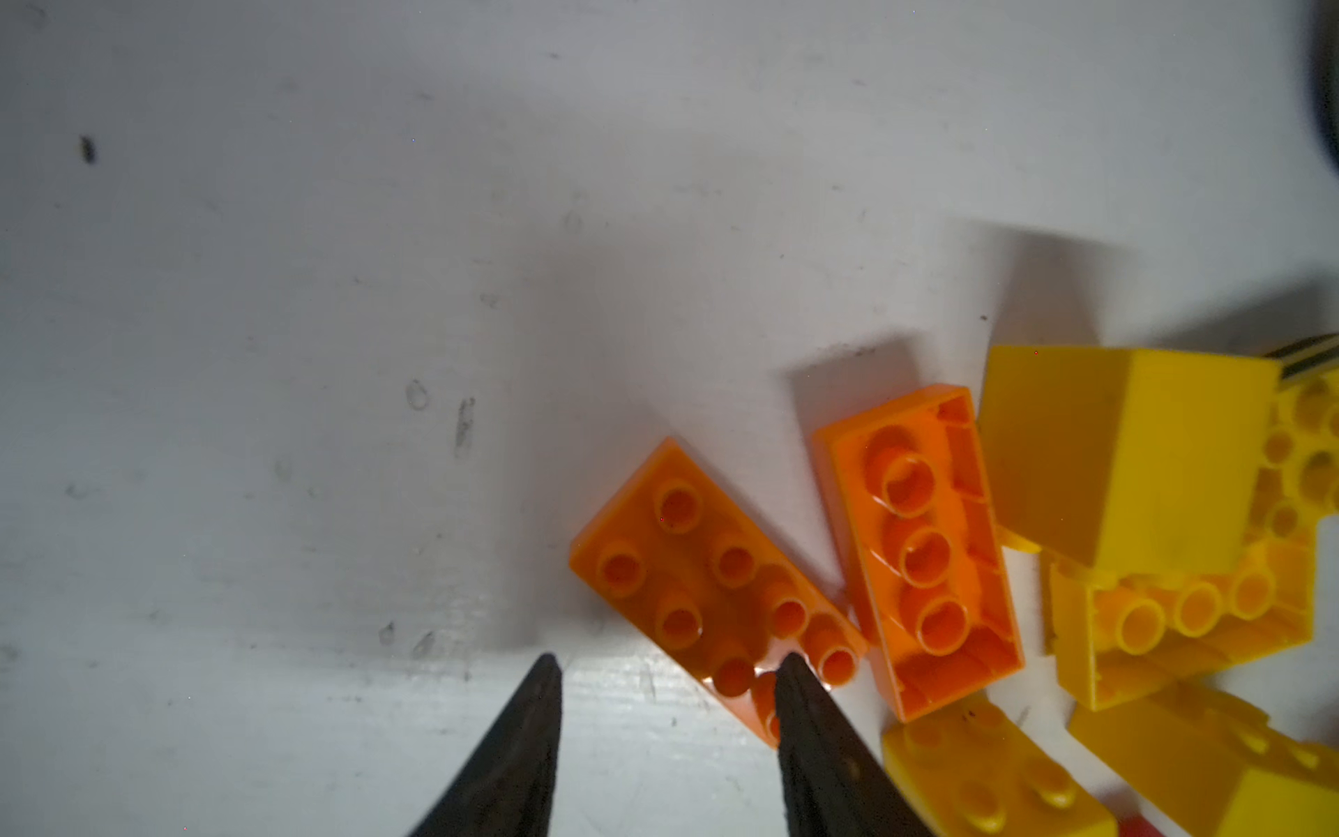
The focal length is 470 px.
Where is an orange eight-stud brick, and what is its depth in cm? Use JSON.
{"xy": [696, 579], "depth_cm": 9.7}
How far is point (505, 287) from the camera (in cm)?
9.5
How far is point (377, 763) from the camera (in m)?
0.10
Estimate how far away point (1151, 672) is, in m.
0.12
